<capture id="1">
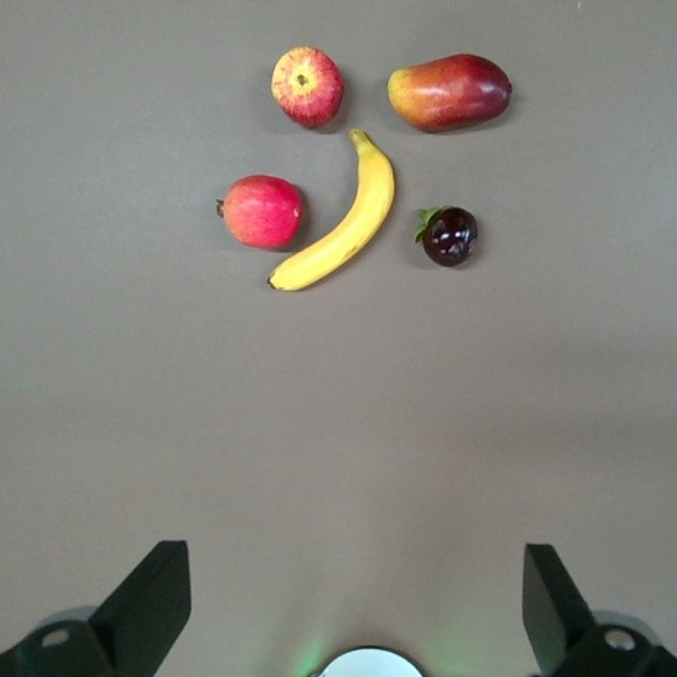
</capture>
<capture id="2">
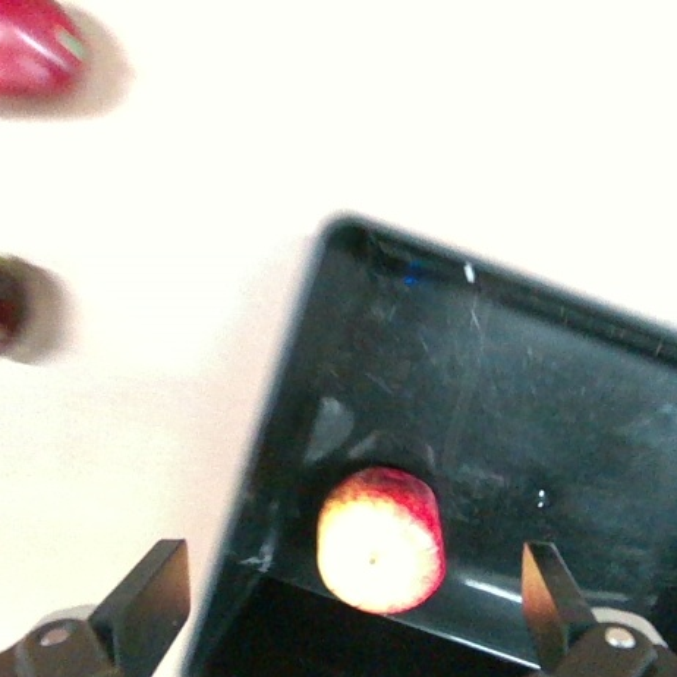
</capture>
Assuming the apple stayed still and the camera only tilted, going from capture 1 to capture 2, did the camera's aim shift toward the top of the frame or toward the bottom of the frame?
toward the top of the frame
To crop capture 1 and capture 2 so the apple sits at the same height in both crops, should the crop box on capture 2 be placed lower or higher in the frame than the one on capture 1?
lower
